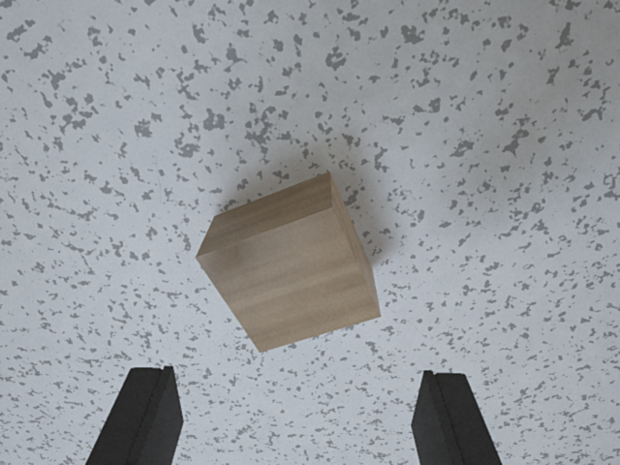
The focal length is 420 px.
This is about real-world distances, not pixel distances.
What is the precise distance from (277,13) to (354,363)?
156 mm

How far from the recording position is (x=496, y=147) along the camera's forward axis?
14.7 cm

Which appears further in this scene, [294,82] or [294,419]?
[294,419]

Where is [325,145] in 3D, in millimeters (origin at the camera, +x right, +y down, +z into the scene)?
(6, -31, 148)

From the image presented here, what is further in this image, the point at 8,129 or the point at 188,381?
the point at 188,381

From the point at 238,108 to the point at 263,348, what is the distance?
0.290 feet

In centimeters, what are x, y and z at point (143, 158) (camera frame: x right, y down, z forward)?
(-6.1, -2.7, 15.2)

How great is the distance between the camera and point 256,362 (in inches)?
8.08

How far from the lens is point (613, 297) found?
0.180 m

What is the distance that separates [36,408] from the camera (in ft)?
0.745

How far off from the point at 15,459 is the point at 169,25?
0.273 meters

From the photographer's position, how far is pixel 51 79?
0.455 ft

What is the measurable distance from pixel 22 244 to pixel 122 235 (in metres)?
0.043

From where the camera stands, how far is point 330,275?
141 millimetres

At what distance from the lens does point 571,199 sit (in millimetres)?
157

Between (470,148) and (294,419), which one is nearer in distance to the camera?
(470,148)

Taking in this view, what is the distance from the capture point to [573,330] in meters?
0.190
